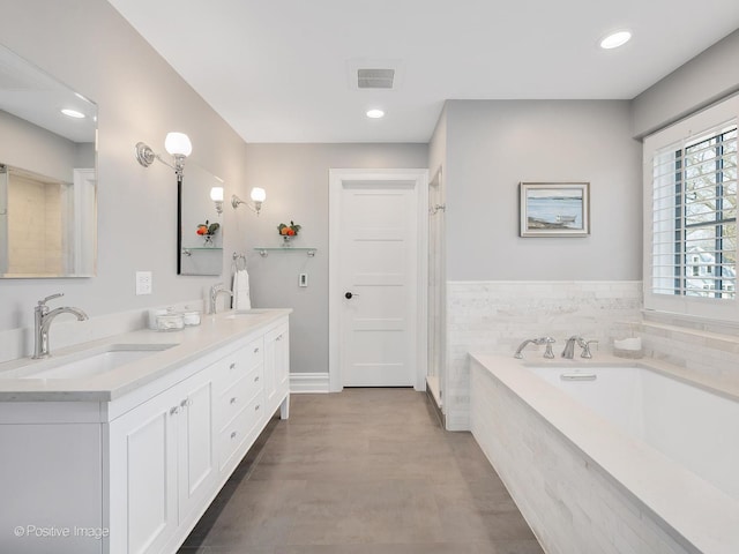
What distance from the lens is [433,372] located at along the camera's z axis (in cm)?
393

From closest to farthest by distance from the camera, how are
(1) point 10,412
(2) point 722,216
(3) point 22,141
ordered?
(1) point 10,412 → (3) point 22,141 → (2) point 722,216

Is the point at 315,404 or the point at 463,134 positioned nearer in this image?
the point at 463,134

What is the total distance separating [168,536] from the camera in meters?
1.39

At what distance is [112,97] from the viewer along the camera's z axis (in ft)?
6.34

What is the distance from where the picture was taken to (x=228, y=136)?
11.2ft

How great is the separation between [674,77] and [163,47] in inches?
121

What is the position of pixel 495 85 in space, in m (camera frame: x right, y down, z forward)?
(0.85, -1.29, 2.72)

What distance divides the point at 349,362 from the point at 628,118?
123 inches

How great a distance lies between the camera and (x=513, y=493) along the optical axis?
2.08 metres

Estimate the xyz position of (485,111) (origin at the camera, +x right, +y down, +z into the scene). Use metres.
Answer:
(0.84, -1.20, 2.93)

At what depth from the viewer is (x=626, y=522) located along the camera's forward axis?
1.16 meters

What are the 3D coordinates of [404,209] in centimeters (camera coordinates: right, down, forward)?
(35, -67, 401)

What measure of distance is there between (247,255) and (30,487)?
9.55 ft

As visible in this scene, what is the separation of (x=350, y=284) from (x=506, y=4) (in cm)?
267

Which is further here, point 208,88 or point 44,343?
point 208,88

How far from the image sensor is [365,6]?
6.28 ft

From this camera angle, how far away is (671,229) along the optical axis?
2.69 meters

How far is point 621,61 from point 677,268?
4.51 feet

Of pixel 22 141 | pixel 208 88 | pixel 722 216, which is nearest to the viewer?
pixel 22 141

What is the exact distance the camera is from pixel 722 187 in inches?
90.7

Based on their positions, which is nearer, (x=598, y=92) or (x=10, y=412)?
(x=10, y=412)

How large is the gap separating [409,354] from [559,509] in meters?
2.48
